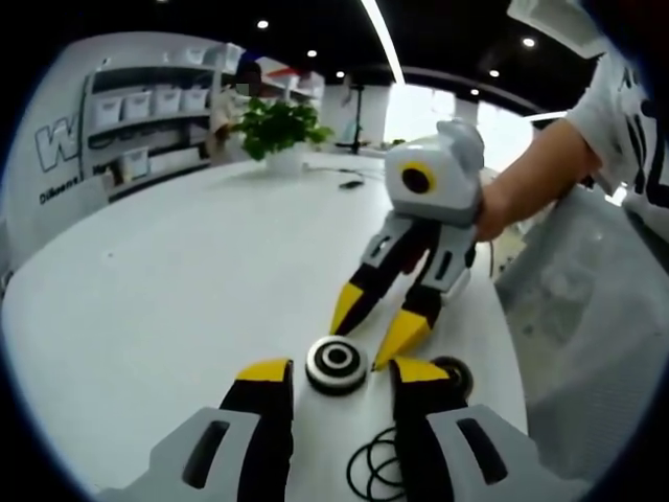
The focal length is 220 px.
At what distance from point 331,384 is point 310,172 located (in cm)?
85.8

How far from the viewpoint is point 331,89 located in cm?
400.3

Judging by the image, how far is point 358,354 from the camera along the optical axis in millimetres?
144

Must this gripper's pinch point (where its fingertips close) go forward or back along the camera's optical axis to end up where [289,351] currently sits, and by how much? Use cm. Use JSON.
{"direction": "forward", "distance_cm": 4.4}

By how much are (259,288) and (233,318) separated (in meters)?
0.049

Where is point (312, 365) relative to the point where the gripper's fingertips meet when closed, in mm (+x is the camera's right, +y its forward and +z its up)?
(-21, 17, -13)

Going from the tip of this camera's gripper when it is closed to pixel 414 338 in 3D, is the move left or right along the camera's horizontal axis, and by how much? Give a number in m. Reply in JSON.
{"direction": "right", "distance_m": 0.047}

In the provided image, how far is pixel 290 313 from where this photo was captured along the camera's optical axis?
197 millimetres

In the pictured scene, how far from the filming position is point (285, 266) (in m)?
0.263

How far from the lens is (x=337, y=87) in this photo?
155.27 inches

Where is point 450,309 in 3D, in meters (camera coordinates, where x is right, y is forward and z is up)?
(0.119, 0.214, -0.056)

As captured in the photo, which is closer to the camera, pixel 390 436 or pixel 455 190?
pixel 390 436

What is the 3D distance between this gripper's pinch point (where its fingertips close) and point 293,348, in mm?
64

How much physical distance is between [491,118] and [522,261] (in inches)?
206.45

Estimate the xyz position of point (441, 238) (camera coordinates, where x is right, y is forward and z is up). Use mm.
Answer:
(82, 165, 14)

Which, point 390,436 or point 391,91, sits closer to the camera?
point 390,436

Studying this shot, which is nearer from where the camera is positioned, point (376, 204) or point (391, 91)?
point (376, 204)

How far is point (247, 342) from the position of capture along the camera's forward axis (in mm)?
162

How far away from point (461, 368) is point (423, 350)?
0.142 feet

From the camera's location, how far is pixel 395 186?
6.71 inches

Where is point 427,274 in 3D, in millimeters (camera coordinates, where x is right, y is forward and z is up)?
(65, 156, -13)

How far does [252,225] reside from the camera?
0.361 metres

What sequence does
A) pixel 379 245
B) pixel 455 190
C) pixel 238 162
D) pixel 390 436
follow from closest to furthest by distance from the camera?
pixel 390 436 < pixel 455 190 < pixel 379 245 < pixel 238 162

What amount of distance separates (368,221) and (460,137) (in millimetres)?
284

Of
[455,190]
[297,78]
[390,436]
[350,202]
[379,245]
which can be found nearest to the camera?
[390,436]

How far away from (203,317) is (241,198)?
403 mm

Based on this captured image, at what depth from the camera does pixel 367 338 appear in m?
0.179
